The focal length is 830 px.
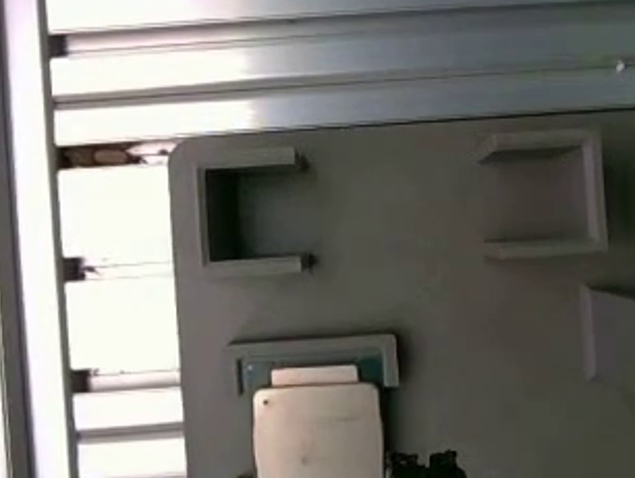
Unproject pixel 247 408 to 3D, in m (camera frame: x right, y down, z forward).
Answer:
(-0.023, 0.057, 0.283)

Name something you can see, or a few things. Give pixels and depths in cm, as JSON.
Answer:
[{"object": "cpu", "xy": [318, 441], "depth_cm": 27.4}, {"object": "grey tray", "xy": [488, 350], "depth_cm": 28.5}]

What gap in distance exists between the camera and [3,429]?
0.983ft

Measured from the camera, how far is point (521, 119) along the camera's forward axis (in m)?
0.28

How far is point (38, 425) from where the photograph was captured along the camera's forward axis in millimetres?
300

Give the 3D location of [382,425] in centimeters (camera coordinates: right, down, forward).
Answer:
(2.2, 6.3, 27.8)

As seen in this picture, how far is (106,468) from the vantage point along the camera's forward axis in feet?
0.98

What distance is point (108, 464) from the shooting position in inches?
11.81

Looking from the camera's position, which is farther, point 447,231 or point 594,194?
point 447,231

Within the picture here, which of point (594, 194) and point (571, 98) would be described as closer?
point (594, 194)

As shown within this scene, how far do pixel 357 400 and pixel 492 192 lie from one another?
85mm

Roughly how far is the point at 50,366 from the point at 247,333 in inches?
2.83

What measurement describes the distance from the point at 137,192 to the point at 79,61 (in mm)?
51

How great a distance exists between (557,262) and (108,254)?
159 millimetres

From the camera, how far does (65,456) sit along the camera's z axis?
300 millimetres

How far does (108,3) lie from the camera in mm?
296

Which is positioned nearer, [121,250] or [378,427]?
[378,427]

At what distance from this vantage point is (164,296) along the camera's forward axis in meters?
0.30
